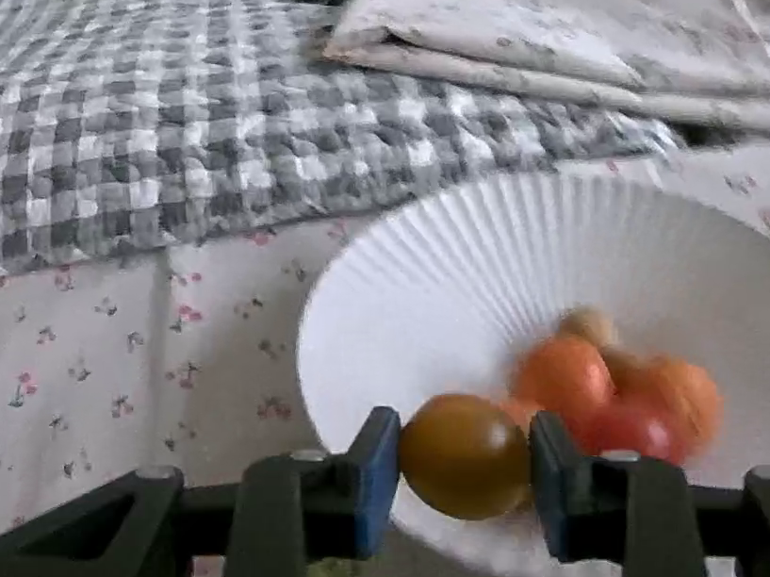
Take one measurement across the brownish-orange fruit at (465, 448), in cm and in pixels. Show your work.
Real size ≈ 2.7 cm
Endpoints: (465, 394), (465, 519)
Size in pixels = 519 − 394 = 125 px
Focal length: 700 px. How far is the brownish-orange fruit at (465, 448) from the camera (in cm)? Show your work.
Depth = focal length × real size / size in pixels = 700 × 2.7 / 125 = 15.1 cm
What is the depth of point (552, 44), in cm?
43.3
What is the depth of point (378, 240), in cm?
30.3
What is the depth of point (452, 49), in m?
0.42
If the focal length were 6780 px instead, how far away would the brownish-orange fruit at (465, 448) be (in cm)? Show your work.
Depth = focal length × real size / size in pixels = 6780 × 2.7 / 125 = 146.4 cm
